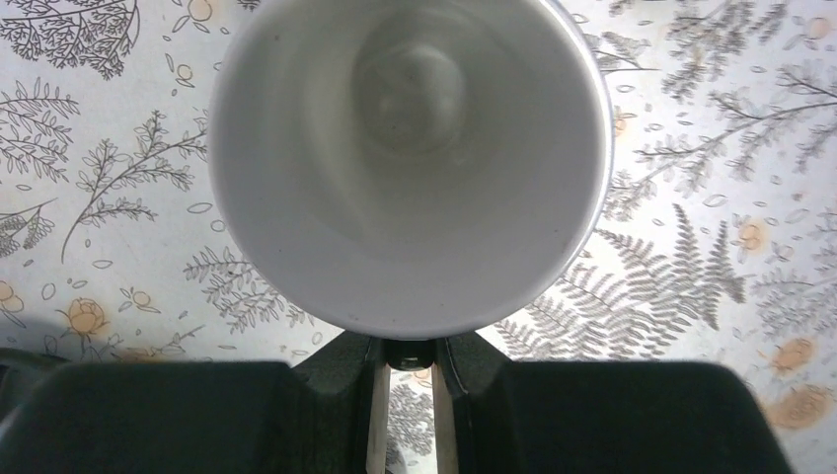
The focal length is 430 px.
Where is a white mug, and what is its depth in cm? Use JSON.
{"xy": [411, 137], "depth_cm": 12.5}
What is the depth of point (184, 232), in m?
0.197
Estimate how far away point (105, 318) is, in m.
0.208
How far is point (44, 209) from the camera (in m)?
0.190
